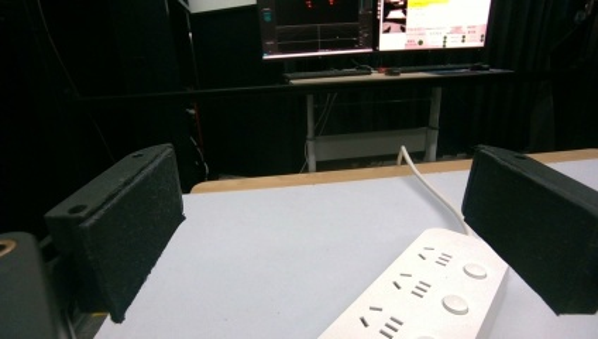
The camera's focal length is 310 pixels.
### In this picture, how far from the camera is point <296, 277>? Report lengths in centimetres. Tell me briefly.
About 27 cm.

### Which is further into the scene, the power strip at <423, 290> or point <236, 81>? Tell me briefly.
Point <236, 81> is further away.

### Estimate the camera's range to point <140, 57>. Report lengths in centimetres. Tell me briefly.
About 127 cm from the camera.

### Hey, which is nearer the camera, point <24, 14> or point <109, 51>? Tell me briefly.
Point <24, 14>, by the look of it.

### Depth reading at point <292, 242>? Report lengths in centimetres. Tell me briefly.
It's about 33 cm away.

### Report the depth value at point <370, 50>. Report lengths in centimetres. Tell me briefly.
It's 171 cm away.

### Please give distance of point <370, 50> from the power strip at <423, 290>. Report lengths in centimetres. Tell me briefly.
Roughly 171 cm.

